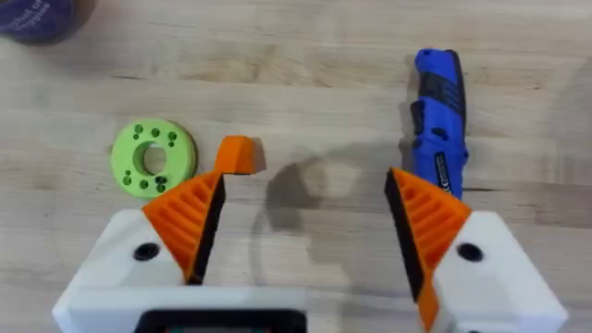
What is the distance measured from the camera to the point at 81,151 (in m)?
0.392

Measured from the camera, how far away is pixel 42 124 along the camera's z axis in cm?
39.6

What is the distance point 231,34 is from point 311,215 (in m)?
0.225

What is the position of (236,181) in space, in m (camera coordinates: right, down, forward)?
(-0.072, 0.023, 0.381)

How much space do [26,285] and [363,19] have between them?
1.610 ft

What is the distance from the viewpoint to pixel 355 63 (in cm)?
38.2

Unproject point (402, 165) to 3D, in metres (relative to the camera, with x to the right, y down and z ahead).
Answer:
(0.113, 0.004, 0.373)

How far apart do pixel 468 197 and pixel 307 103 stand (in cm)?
20.5

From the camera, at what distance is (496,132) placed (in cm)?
37.1

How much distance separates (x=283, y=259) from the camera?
1.230ft

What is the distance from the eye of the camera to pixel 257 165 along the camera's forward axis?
38.1 cm

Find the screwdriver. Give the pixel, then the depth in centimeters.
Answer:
[439,120], 33.7 centimeters

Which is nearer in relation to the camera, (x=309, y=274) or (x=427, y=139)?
(x=427, y=139)

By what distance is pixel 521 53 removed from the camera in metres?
0.374

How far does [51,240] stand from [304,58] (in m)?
0.358

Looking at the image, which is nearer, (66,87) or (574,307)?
(574,307)

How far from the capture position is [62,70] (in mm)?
398

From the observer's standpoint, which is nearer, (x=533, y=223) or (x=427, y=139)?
(x=427, y=139)
